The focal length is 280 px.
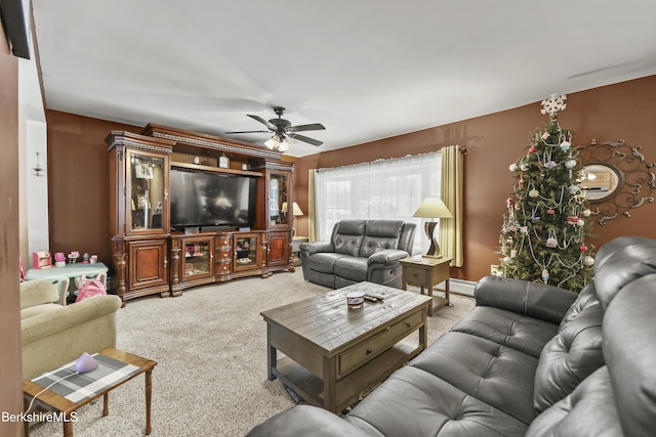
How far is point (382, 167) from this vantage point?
4941 mm

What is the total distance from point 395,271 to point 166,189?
3.40 meters

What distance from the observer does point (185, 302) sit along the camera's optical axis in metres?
3.62

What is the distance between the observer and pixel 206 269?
4.34m

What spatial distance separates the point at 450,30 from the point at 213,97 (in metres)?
2.54

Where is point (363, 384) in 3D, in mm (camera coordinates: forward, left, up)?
(1731, -221, -1038)

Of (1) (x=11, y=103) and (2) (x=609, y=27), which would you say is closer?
(1) (x=11, y=103)

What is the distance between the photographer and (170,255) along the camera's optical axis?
3.96 m

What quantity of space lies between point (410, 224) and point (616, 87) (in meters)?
2.63

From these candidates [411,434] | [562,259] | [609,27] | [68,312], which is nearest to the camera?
[411,434]

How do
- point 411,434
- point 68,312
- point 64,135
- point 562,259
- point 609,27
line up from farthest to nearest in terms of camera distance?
1. point 64,135
2. point 562,259
3. point 609,27
4. point 68,312
5. point 411,434

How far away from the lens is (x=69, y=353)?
165cm

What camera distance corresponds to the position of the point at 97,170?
13.0 feet

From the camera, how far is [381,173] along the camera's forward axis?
4.98m

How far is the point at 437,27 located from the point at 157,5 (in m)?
1.92

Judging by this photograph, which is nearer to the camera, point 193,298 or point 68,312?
point 68,312

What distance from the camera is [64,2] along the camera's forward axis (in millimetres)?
1779

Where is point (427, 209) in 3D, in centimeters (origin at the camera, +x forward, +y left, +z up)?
(356, -129, 12)

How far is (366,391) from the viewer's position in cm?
179

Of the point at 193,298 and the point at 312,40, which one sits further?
the point at 193,298

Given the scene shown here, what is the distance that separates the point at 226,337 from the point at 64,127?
364 centimetres

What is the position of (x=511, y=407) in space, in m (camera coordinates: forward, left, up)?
(1.09, -0.73, -0.75)

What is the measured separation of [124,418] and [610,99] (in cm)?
497
